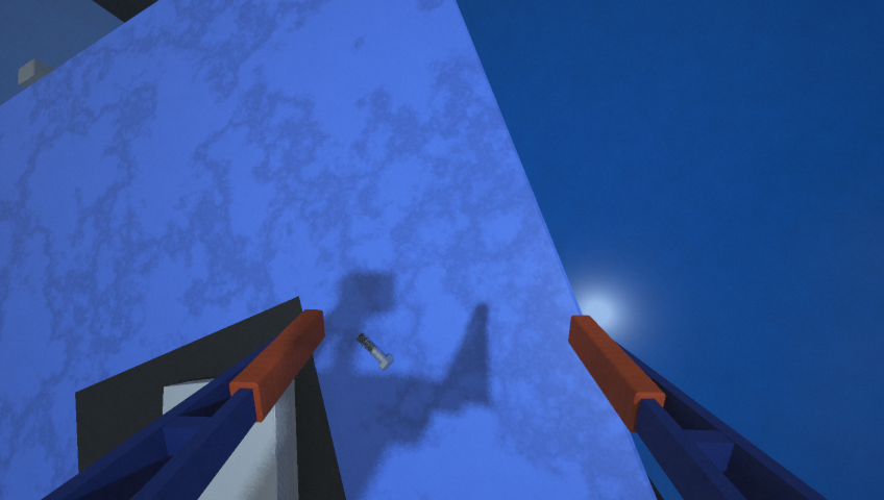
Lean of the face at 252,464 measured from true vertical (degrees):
90 degrees
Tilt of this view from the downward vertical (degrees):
18 degrees
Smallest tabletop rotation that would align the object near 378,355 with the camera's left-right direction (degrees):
38 degrees
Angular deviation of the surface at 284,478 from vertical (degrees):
0 degrees
